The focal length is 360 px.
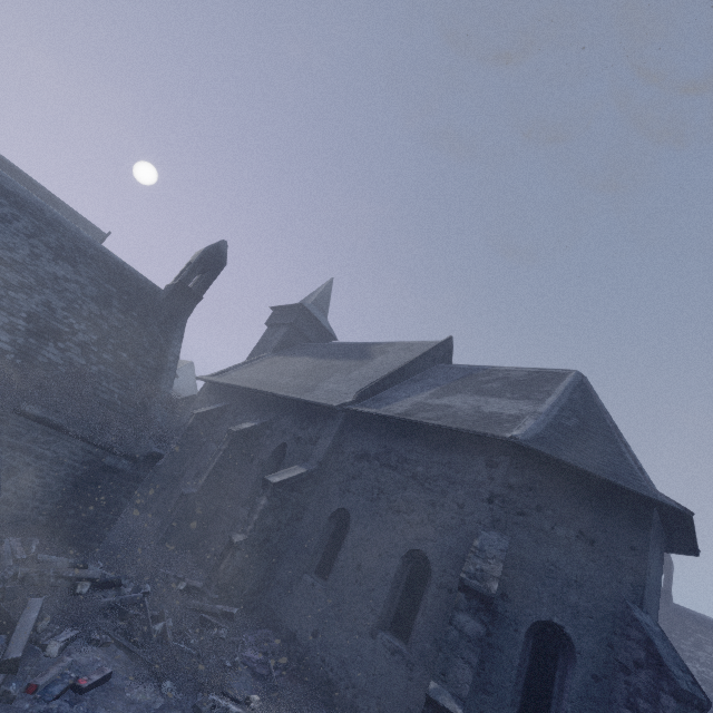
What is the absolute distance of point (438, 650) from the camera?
24.5ft

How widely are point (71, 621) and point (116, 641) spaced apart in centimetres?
92

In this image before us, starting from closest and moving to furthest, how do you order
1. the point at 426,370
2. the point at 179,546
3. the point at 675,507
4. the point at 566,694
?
the point at 566,694
the point at 675,507
the point at 179,546
the point at 426,370

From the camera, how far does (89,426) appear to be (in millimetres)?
9891

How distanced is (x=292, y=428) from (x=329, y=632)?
696 centimetres

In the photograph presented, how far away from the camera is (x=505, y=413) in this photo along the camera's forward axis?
34.0 ft

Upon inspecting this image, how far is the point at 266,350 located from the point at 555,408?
19904mm

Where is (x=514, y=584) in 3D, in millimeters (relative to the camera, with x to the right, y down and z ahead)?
(3425, 4950, 7746)

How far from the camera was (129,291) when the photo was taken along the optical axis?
48.5 feet

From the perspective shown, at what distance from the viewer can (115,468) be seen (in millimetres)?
9953

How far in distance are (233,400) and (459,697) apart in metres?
15.6

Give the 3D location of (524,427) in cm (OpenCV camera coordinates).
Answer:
(439, 185, 934)

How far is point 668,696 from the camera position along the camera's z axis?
6.29 metres

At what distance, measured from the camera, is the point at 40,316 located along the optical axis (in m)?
10.7

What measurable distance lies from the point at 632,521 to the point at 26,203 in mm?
21419

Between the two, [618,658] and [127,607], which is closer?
[618,658]

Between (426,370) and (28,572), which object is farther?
(426,370)

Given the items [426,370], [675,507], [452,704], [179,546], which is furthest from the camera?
[426,370]

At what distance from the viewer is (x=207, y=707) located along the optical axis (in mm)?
6488

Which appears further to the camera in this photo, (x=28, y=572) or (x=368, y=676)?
(x=368, y=676)

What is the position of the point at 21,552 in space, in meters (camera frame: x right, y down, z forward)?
(-7.33, 4.28, 7.80)

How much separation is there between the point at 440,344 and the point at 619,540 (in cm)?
1056

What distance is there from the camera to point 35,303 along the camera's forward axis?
35.5ft
